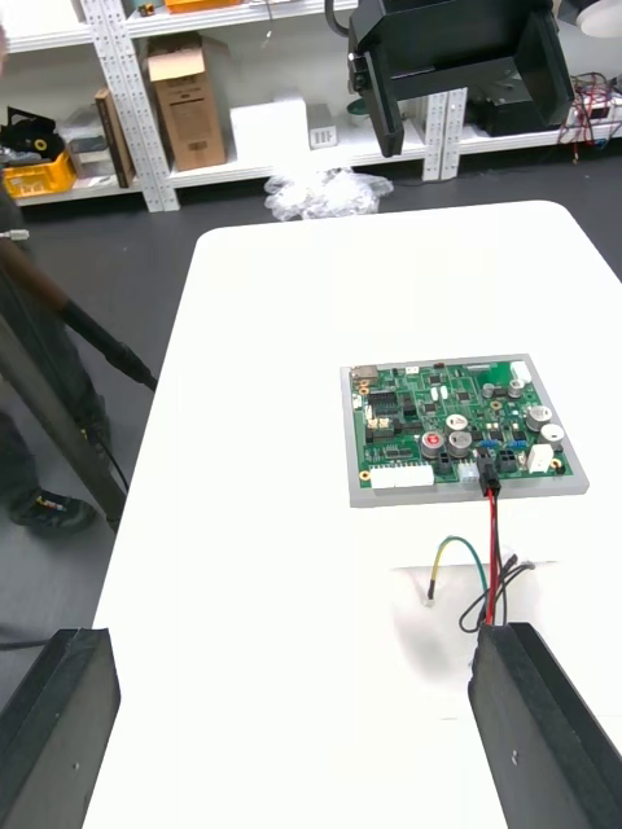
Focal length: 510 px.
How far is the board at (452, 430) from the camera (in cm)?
45.9
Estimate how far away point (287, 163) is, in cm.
258.9
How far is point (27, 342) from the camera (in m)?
0.74
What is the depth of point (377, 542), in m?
0.56
